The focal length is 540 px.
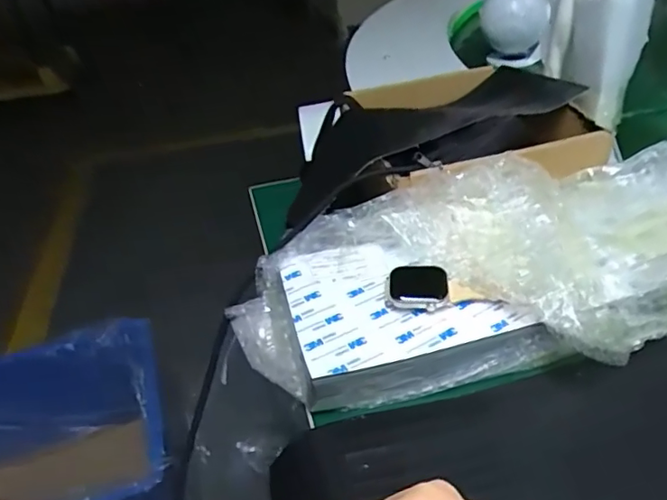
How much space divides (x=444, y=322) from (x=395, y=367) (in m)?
0.048

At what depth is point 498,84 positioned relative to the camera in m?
0.593

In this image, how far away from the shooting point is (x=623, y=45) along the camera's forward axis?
19.50 inches

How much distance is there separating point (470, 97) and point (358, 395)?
38.8cm

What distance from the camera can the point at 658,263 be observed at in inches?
13.18

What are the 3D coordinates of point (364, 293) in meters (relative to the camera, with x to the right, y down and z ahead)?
(0.022, 0.031, 0.381)

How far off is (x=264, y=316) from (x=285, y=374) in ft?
0.155

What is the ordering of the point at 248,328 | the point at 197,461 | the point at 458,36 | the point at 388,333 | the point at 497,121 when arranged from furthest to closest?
the point at 458,36
the point at 197,461
the point at 497,121
the point at 248,328
the point at 388,333

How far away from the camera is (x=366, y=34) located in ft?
3.313

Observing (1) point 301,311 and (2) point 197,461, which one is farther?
(2) point 197,461

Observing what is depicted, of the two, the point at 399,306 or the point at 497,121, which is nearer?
the point at 399,306

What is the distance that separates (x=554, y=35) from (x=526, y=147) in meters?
0.212

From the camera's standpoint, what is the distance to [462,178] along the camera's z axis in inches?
15.82

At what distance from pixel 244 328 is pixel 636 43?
445mm

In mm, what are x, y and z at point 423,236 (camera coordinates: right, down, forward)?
(67, -10, 395)

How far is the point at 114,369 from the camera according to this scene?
1138 mm

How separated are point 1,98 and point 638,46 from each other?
2.528m

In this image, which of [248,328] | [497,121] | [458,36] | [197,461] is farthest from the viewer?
[458,36]

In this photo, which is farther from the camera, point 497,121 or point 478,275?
point 497,121

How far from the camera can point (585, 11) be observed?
0.506m

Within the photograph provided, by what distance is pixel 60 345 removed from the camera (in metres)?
1.101

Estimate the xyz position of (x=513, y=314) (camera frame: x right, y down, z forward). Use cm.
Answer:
(11.9, 4.3, 35.0)

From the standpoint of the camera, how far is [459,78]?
59.6 centimetres
